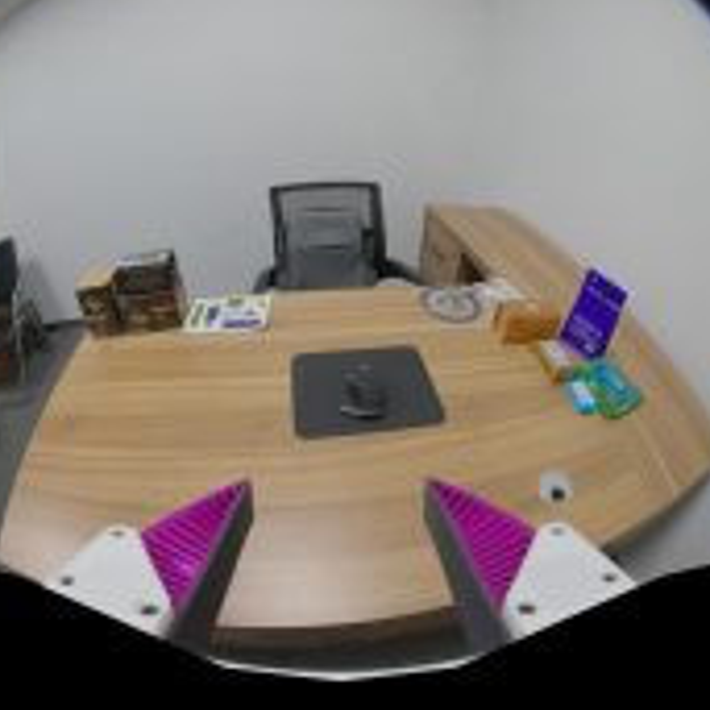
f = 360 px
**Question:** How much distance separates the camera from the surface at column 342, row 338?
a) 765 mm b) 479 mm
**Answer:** a) 765 mm

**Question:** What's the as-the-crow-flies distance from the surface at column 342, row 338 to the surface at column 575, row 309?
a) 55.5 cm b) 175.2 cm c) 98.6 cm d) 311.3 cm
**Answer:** a) 55.5 cm

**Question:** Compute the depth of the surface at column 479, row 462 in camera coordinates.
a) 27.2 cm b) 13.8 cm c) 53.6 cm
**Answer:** c) 53.6 cm

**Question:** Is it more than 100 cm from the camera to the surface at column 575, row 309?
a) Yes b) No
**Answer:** b) No

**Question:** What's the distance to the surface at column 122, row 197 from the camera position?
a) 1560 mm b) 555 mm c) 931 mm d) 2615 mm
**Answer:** a) 1560 mm

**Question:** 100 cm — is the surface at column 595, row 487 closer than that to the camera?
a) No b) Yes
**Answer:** b) Yes

